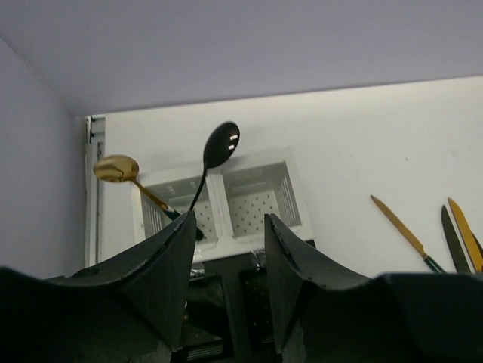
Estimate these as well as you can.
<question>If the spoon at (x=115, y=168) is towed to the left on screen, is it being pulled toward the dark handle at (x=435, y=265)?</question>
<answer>no</answer>
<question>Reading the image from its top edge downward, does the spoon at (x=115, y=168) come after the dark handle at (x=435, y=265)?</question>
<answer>no</answer>
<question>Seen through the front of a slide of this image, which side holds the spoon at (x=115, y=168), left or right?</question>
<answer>left</answer>
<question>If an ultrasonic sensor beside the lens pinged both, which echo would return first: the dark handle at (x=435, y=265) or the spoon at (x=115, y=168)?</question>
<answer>the spoon</answer>
